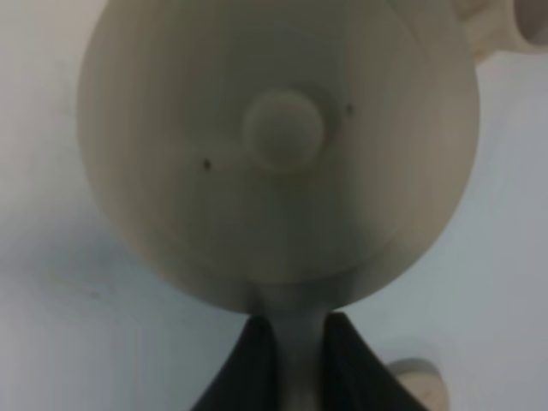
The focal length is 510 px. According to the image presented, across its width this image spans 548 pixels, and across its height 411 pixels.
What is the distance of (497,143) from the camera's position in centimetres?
29.2

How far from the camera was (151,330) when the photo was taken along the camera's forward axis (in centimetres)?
20.7

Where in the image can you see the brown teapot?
(274, 145)

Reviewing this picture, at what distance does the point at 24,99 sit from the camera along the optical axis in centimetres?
15.4

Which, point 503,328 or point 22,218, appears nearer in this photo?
point 22,218

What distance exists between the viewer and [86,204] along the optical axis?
17.5cm

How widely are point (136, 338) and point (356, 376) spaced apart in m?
0.136

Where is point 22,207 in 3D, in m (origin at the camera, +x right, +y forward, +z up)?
(-0.079, 0.165, 0.000)

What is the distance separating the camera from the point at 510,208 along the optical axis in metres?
0.318

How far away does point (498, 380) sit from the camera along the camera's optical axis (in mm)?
373

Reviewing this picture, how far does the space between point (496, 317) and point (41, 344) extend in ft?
0.924

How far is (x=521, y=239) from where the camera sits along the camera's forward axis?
0.335 metres

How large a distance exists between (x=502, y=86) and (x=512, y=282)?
0.136 metres

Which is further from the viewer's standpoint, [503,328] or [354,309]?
[503,328]

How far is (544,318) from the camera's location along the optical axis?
38.0cm

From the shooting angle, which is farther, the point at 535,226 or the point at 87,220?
the point at 535,226

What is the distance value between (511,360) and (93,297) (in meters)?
0.309

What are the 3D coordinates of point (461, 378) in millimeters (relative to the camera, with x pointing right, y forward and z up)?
(127, 348, -113)
